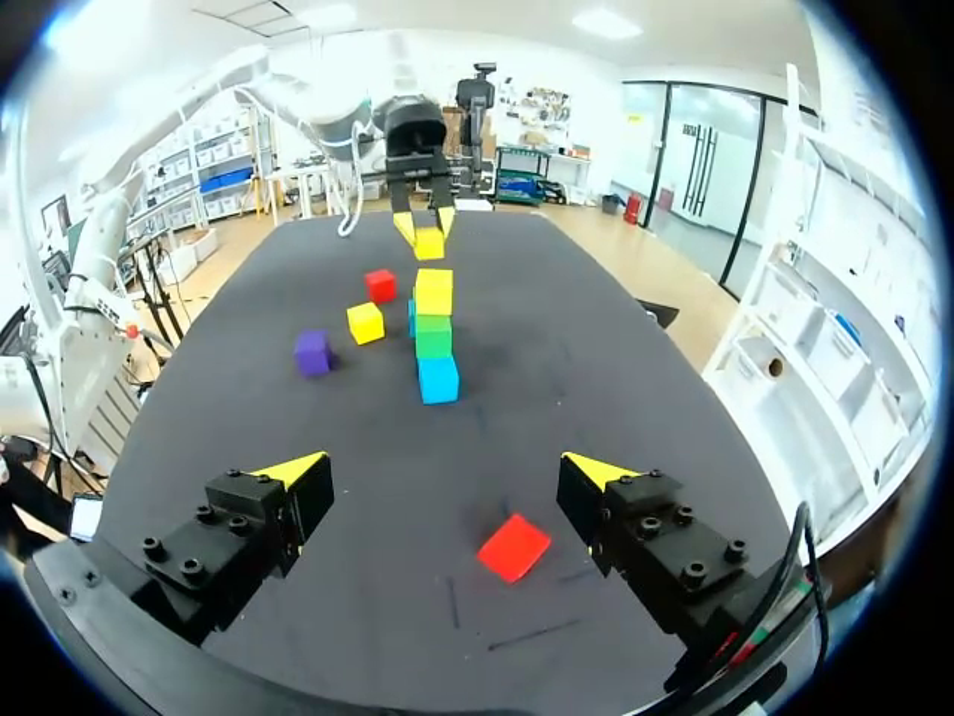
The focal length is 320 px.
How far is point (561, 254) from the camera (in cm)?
55.8
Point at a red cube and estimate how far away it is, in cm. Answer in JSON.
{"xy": [382, 284], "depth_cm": 38.0}
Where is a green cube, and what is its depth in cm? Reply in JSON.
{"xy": [433, 328], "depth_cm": 26.1}
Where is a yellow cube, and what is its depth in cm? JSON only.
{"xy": [365, 319], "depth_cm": 31.6}
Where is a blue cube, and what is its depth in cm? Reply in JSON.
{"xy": [438, 376], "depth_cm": 26.1}
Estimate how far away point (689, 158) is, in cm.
274.1
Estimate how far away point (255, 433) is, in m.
0.228
